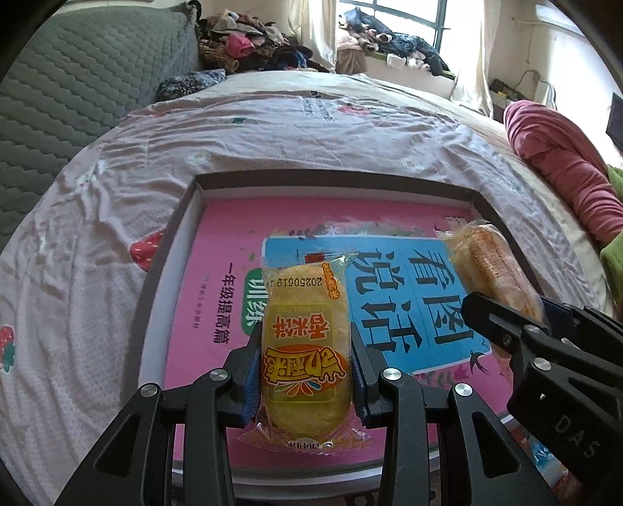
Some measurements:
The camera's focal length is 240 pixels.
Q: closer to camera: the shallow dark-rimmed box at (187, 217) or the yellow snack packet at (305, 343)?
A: the yellow snack packet
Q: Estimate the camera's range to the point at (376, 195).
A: approximately 8.9 inches
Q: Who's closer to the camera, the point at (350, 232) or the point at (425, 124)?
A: the point at (350, 232)
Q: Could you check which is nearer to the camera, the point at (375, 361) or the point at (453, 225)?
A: the point at (375, 361)
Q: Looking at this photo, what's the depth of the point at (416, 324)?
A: approximately 6.0 inches
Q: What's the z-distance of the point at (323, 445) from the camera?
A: approximately 3.1 inches
